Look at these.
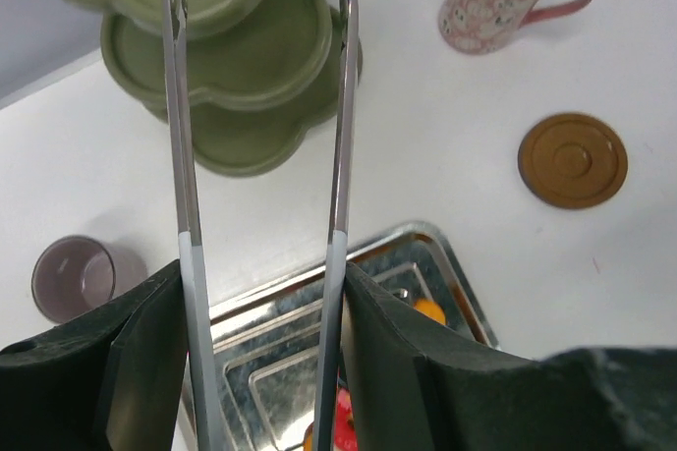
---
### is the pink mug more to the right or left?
right

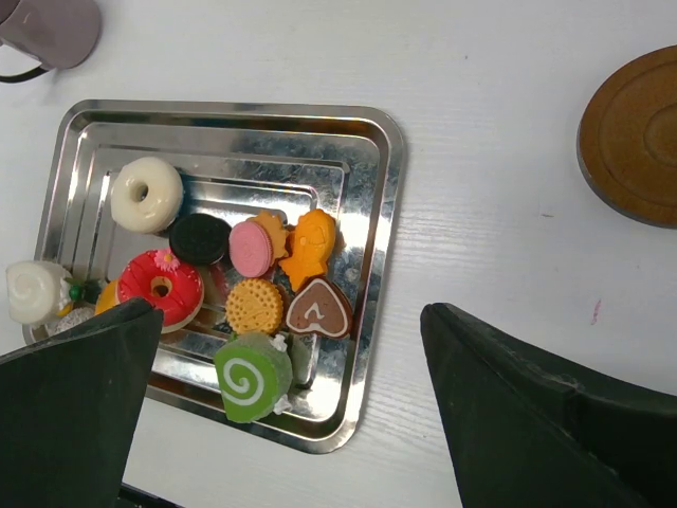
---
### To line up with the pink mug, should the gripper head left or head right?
left

